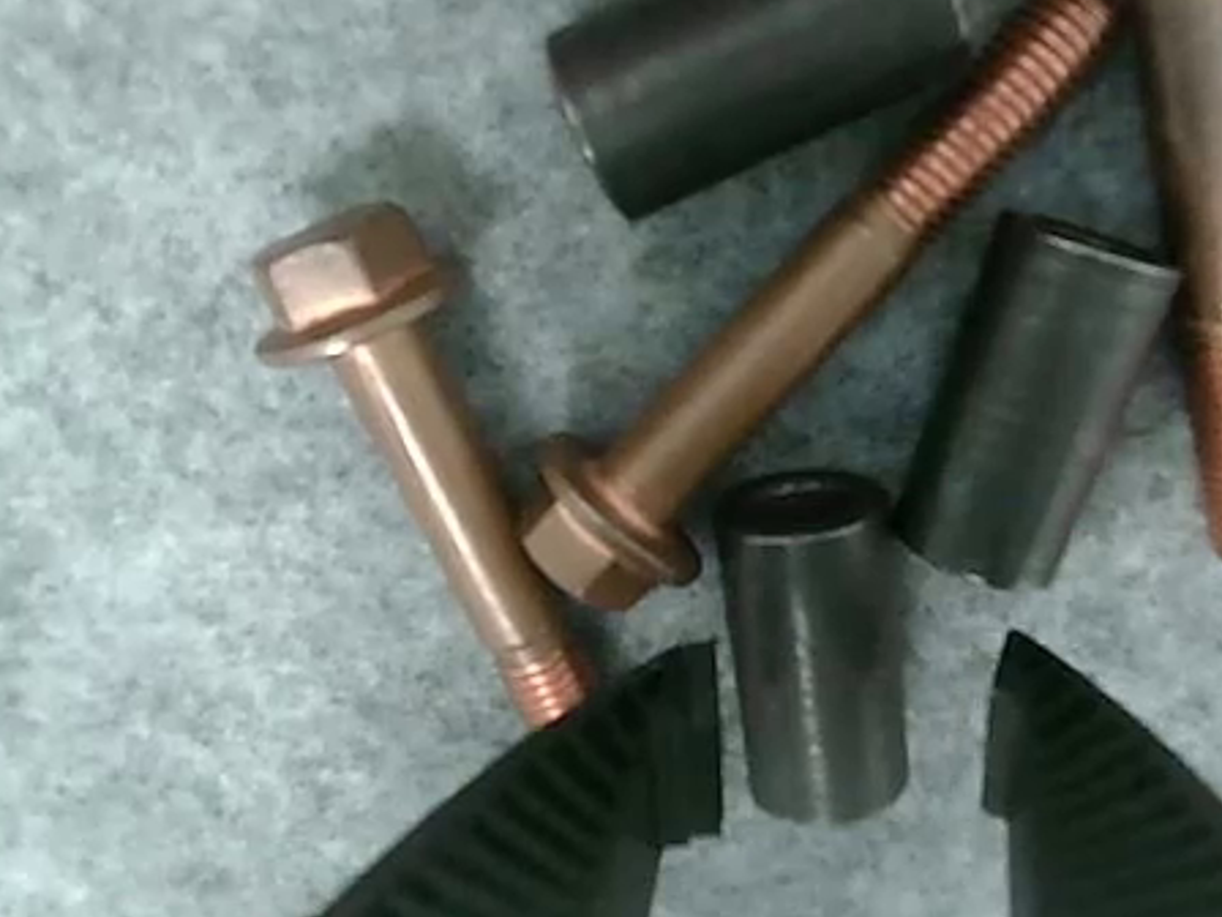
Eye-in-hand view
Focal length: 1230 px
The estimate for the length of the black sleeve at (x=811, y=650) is 1.5 inches.
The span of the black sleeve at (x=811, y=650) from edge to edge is 0.7 inches.
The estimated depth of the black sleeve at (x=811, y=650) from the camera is 4.9 inches.
